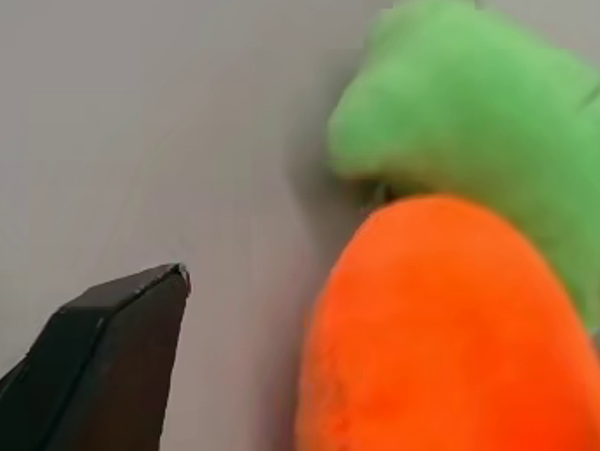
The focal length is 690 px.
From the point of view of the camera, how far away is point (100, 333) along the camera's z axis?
0.241 feet

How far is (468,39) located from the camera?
16.8cm

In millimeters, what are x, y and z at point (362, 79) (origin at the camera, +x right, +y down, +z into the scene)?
(16, -36, 170)

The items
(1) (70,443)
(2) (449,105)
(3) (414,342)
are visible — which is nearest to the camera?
(1) (70,443)

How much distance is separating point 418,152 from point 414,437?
7.5cm

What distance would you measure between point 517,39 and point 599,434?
10.1 centimetres

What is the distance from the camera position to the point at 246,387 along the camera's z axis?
0.130 metres

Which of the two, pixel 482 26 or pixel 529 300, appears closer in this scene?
pixel 529 300

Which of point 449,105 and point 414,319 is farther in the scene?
point 449,105

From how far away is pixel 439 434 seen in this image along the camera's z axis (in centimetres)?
11.6

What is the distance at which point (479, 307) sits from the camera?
0.429 ft

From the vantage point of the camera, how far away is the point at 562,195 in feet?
0.547

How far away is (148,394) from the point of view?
3.50 inches

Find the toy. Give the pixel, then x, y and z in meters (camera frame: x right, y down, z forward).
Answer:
(479,436), at (0.031, 0.037, 0.117)

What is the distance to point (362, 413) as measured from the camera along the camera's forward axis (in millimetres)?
118

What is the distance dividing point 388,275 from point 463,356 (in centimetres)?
2.1

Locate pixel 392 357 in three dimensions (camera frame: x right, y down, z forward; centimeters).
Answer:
(1.7, 2.4, 12.3)

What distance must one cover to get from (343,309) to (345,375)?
0.013 m
